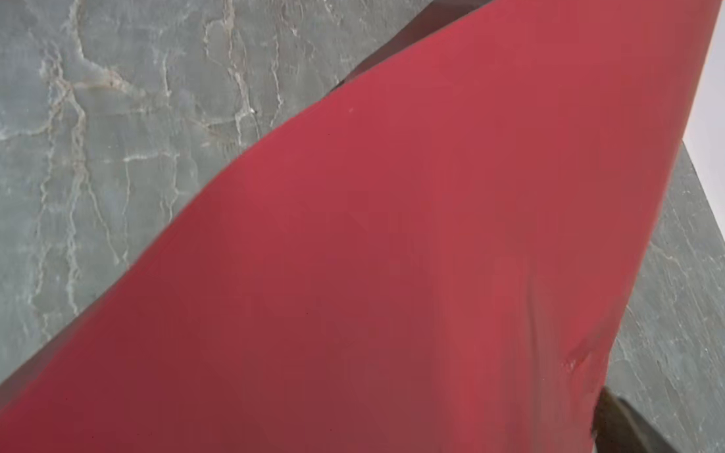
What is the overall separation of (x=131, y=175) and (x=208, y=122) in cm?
4.5

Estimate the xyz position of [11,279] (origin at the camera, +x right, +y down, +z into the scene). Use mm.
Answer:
(-128, 17, 185)

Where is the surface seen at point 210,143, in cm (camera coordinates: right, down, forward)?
(-7.6, -4.1, 23.6)

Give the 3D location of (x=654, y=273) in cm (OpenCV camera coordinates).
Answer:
(27.4, 4.1, 39.1)

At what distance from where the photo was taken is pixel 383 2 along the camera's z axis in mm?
337

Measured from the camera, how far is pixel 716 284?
44.4 cm

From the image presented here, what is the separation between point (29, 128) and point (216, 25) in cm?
10.7

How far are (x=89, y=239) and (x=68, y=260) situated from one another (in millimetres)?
10

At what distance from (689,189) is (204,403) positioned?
0.56 metres

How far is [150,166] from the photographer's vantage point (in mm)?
219

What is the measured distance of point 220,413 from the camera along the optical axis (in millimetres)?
96

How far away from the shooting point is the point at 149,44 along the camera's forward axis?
0.24 metres

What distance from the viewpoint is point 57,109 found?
0.21 meters

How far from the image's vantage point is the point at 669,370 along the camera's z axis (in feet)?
1.16

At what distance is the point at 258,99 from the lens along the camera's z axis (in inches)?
10.14

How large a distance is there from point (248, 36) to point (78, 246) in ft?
0.47

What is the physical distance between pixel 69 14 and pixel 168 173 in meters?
0.09

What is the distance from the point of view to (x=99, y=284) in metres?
0.20
